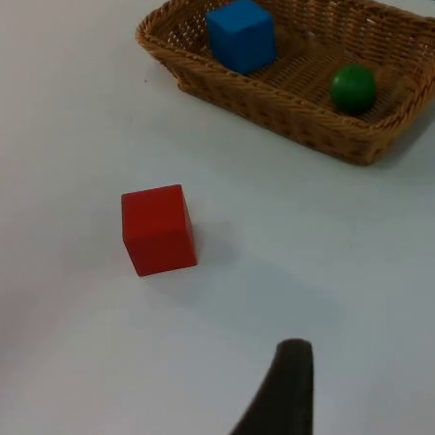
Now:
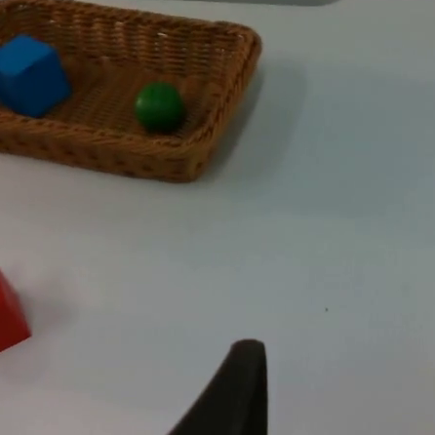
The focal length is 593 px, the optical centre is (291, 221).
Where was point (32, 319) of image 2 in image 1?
[201, 250]
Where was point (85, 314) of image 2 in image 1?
[245, 259]
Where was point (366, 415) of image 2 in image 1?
out of view
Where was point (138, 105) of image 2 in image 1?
[335, 82]
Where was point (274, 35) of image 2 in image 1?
out of view
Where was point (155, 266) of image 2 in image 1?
[315, 234]
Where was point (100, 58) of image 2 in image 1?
[307, 33]
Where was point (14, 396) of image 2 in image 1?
[171, 312]
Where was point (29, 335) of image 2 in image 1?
[195, 263]
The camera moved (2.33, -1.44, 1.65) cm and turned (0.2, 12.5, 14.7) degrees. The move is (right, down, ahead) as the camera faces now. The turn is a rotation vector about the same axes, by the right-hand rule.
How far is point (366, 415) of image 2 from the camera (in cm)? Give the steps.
Same point in image 1: out of view, so can't triangulate
Depth ~ 38.7 cm
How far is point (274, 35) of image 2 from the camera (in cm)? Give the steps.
Same point in image 1: out of view, so can't triangulate
Depth ~ 68.1 cm
